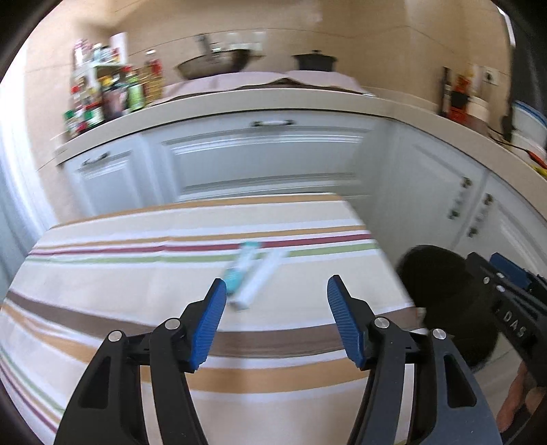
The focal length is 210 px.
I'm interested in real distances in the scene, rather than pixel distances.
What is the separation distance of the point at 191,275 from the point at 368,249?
22.5cm

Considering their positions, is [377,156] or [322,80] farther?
[377,156]

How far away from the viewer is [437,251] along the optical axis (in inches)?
13.39

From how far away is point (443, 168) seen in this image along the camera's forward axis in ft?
1.356

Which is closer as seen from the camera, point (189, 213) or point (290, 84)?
point (189, 213)

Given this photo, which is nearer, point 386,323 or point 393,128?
point 386,323

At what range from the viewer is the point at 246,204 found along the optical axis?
0.348 m

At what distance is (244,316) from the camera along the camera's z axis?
0.189 metres

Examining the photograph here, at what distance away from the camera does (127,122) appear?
1.428ft

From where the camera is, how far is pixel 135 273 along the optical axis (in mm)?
226

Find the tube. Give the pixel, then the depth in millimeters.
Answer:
(240,270), 226 millimeters

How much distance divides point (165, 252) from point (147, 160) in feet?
1.460

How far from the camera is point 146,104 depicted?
0.639 metres

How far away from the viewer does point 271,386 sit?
136 millimetres

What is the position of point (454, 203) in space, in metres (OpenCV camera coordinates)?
(0.435, -0.063, 0.371)

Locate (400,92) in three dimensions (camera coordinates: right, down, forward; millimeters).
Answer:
(491, -542, 588)

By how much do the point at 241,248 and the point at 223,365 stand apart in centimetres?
14.5

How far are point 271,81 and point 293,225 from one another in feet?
1.538
